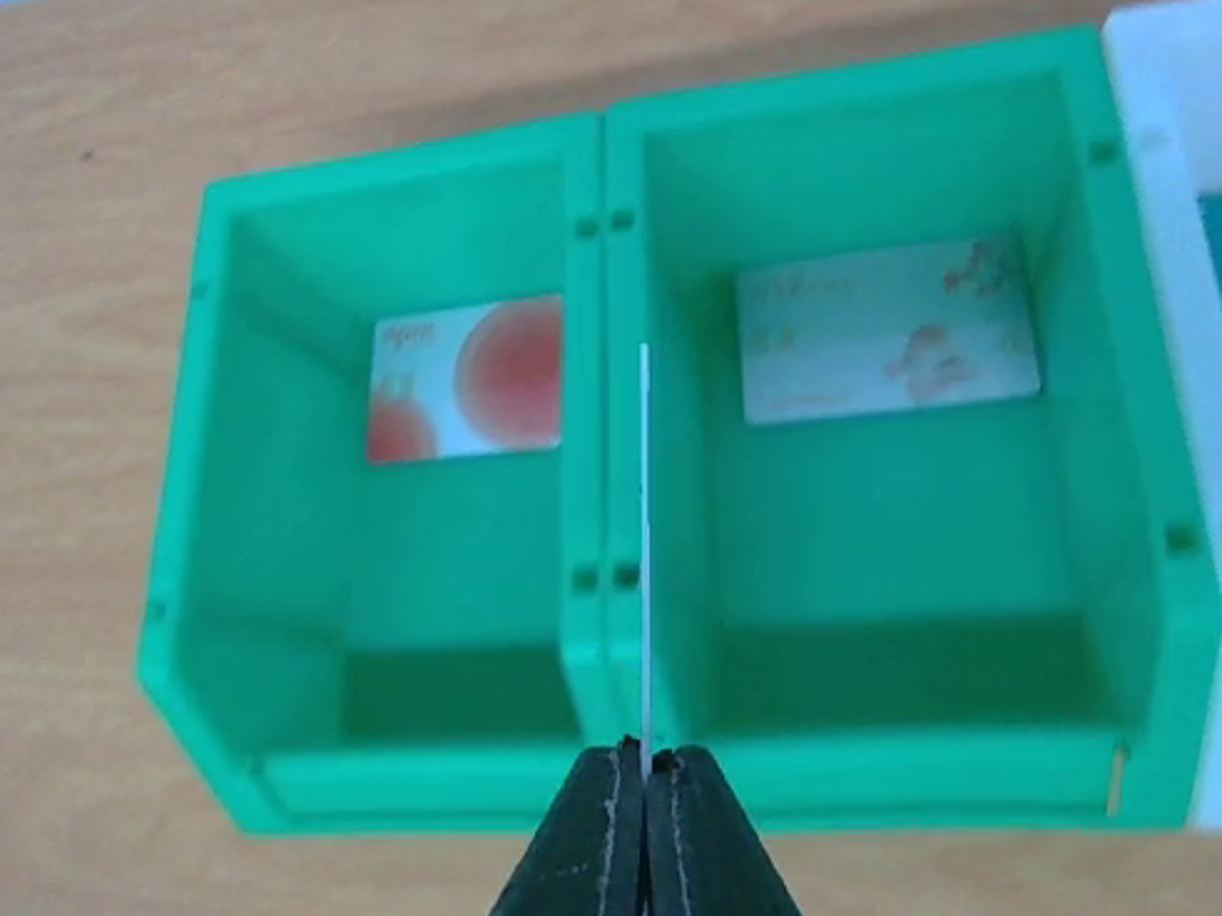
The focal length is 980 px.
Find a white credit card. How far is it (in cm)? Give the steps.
Location: (912, 324)
Edges: (739, 347), (1028, 313)
Span in the image = sqrt((1028 - 739)**2 + (347 - 313)**2) = 291 px
Real span ~ 8.5 cm
Depth = focal length * real span / span in the image = 980 * 8.5 / 291 = 28.6 cm
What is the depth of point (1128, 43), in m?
0.223
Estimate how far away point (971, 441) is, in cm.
28.0
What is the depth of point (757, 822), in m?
0.238
